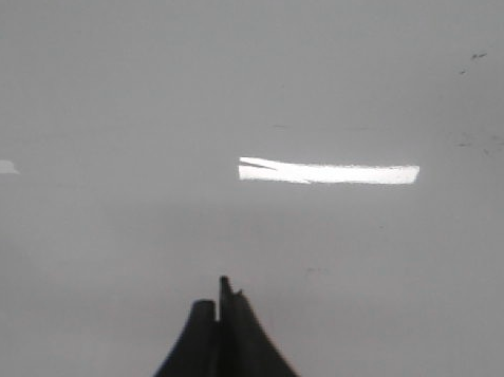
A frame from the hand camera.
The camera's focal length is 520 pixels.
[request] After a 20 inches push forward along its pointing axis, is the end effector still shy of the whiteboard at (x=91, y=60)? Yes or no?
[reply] no
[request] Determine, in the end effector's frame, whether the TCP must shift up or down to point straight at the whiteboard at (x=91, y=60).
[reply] up
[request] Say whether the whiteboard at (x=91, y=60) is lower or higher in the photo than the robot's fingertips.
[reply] higher
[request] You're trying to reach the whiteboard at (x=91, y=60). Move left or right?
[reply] left
